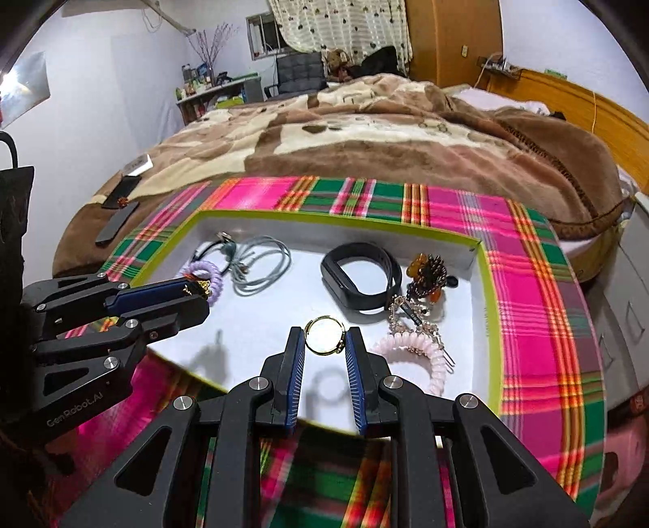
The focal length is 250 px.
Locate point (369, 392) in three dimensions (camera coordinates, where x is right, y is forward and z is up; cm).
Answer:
(1.6, 7.6, -4.0)

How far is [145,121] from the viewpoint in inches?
53.08

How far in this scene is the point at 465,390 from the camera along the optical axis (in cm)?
12.6

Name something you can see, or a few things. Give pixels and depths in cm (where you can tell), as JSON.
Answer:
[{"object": "pink coil tie", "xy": [437, 369]}, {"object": "plaid cloth", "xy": [527, 284], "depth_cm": 17.1}, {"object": "thin gold ring", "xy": [324, 335]}]

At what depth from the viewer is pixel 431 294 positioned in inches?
6.42

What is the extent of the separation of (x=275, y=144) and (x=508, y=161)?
0.654 m

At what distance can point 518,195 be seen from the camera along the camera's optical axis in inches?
14.25

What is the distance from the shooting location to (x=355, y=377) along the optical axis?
0.089 meters

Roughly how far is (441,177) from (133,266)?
1.763 feet

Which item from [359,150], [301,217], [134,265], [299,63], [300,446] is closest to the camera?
[300,446]

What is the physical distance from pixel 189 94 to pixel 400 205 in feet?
8.455

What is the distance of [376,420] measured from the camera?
0.067 m

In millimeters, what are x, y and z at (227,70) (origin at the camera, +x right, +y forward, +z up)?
(-958, 1765, 2031)

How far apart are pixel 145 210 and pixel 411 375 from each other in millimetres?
628

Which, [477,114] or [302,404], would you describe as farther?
[477,114]

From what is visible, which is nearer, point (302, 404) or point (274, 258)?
point (302, 404)

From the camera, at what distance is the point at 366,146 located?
53.4cm

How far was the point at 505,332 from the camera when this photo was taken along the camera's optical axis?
0.148 m
